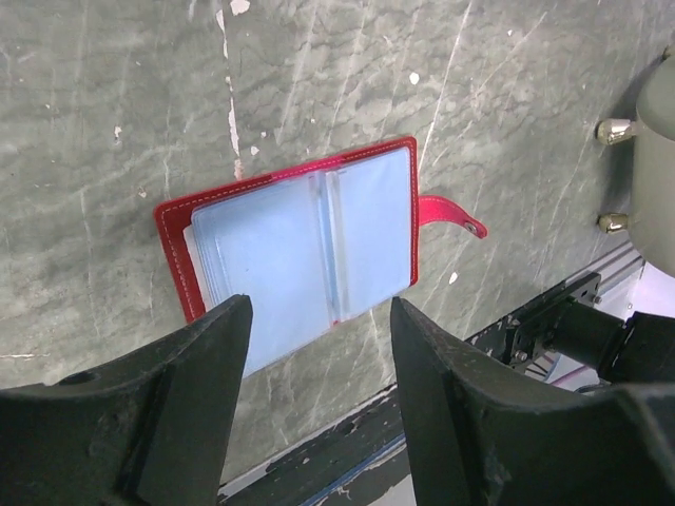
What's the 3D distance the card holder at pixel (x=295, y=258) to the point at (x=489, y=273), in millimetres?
Close to 220 millimetres.
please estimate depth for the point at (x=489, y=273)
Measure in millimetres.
Its depth is about 368 millimetres.
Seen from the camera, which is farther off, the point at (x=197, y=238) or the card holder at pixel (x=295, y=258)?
Farther: the card holder at pixel (x=295, y=258)
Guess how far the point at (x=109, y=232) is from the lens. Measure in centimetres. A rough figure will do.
About 17 centimetres from the camera.
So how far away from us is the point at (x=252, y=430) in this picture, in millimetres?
It's about 252 millimetres away.
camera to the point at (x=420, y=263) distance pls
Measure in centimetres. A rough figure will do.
Approximately 30 centimetres.
